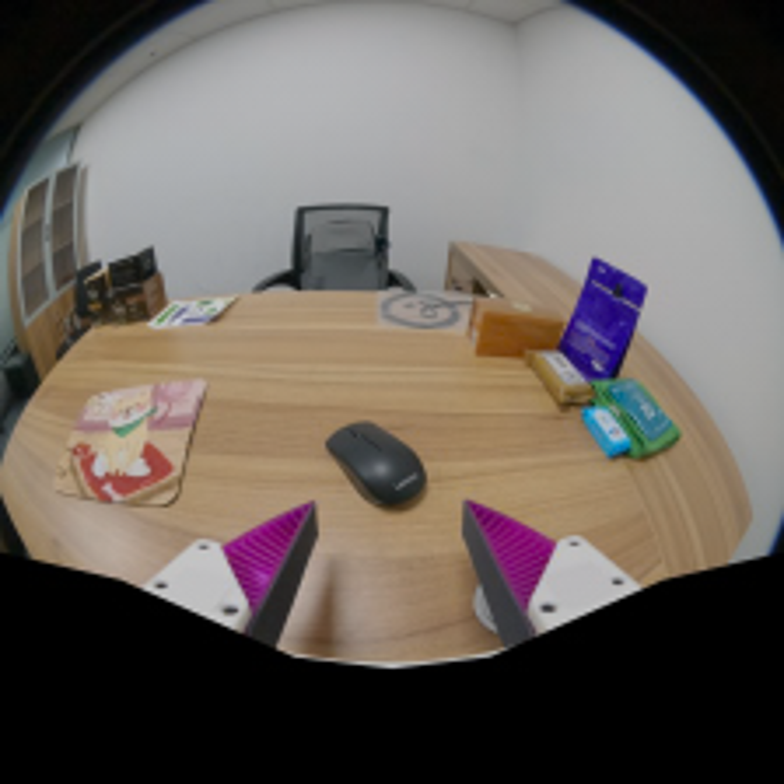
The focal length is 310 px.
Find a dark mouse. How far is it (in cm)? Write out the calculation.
Location: (386, 470)
Edge pixels: (354, 479), (400, 446)
Size in the image = sqrt((400 - 354)^2 + (479 - 446)^2) = 57 px
Physical size: about 5.0 cm
Distance = focal length * physical size / size in the image = 310 * 5.0 / 57 = 27.2 cm
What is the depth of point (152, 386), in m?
0.354
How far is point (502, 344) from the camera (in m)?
0.467
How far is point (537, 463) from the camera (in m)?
0.308
